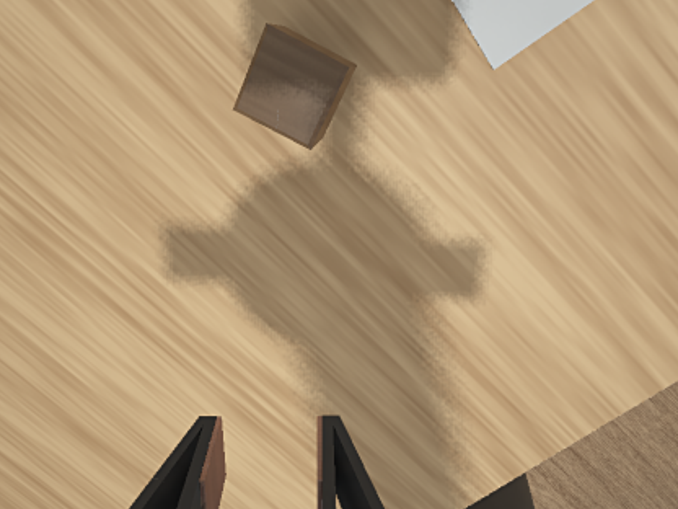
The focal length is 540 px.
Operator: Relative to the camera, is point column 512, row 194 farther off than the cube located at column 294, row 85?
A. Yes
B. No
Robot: A. Yes
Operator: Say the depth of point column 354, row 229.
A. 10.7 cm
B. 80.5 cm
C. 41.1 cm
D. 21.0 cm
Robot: D. 21.0 cm
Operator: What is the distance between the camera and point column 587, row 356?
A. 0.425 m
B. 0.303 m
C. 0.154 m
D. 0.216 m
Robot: D. 0.216 m
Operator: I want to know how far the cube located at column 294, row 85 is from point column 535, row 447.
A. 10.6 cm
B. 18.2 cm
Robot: B. 18.2 cm
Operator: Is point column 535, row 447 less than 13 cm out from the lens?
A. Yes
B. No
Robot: B. No
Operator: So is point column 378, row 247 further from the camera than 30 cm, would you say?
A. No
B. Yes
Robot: A. No
